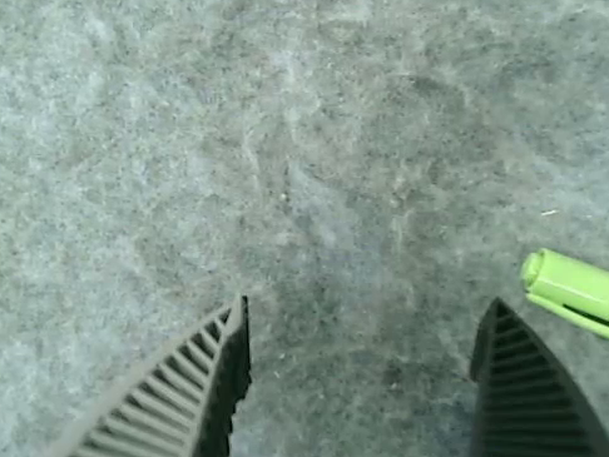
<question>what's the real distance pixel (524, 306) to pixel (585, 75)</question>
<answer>~56 mm</answer>
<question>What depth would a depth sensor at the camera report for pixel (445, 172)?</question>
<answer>~131 mm</answer>
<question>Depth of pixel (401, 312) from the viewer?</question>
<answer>~128 mm</answer>
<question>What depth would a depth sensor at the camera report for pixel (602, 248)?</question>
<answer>~131 mm</answer>
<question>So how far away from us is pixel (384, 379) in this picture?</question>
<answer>~127 mm</answer>
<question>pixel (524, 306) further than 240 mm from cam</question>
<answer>No</answer>
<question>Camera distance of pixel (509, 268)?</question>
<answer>~130 mm</answer>
